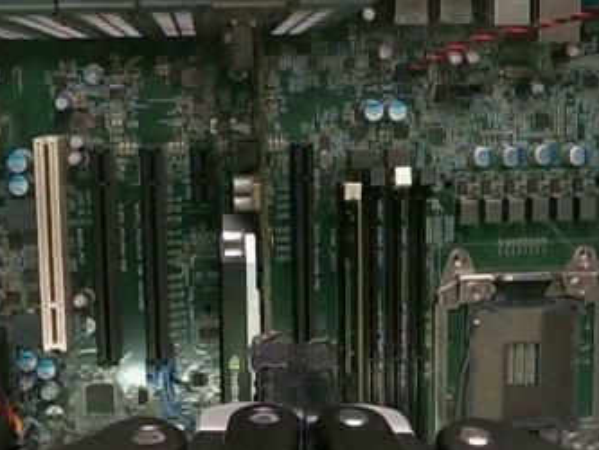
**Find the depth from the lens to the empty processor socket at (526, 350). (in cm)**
32.2 cm.

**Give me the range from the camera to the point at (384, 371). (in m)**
0.315 m.

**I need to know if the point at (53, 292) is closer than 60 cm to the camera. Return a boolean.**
True

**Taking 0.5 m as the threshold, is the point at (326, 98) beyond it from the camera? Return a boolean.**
False

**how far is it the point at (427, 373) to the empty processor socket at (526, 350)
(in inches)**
1.8 in.

